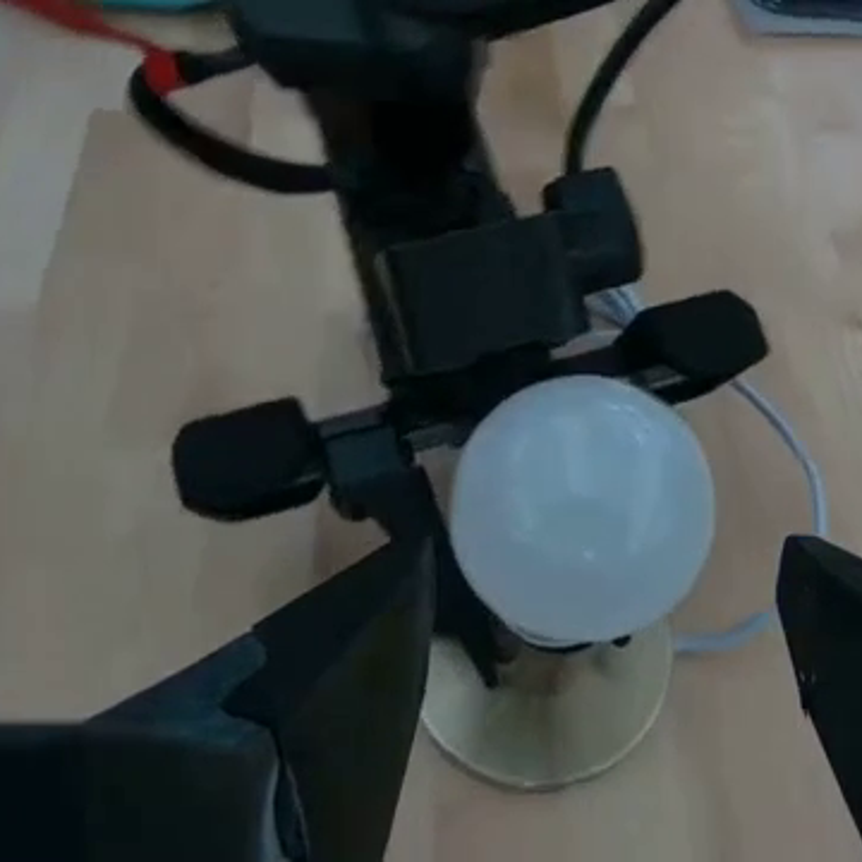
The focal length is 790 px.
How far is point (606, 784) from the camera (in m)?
0.271
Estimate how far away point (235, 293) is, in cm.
36.3
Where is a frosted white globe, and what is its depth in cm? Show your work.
Location: (580, 499)
Opposite edges: (581, 377), (581, 640)
Size in the image = 640 − 377 = 263 px
Real size ≈ 5.6 cm
Depth = focal length × real size ÷ size in the image = 790 × 5.6 ÷ 263 = 16.8 cm
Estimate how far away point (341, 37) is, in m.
0.182
